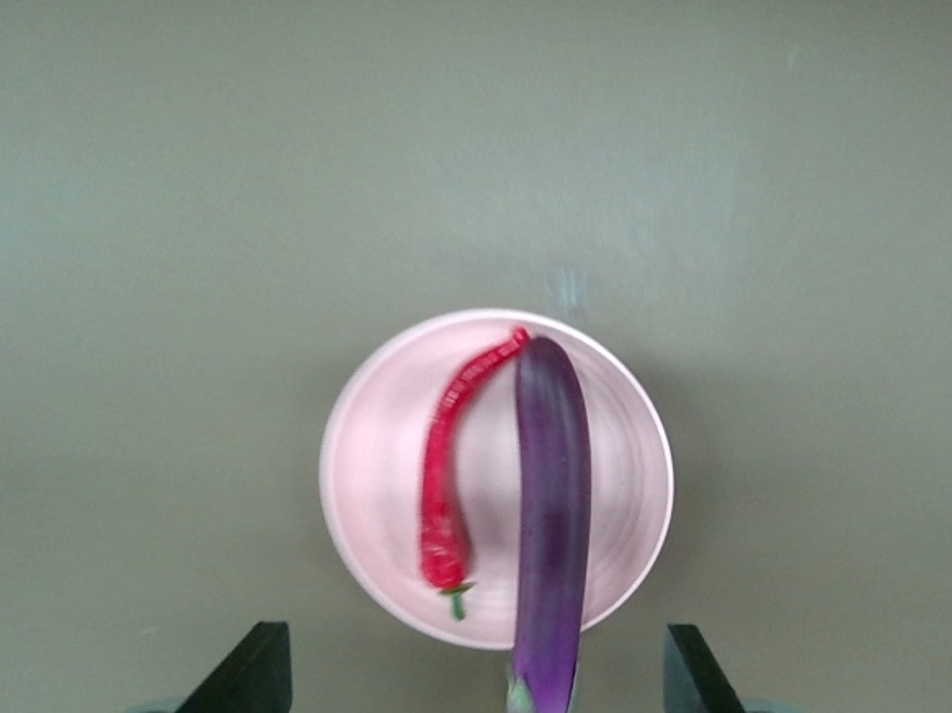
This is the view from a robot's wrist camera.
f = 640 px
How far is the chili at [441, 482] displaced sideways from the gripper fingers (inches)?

left: 1.4

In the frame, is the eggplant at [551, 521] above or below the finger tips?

above

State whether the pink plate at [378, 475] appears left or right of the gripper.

left

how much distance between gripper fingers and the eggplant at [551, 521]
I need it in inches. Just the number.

6.0

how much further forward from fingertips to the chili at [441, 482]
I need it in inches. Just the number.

8.3

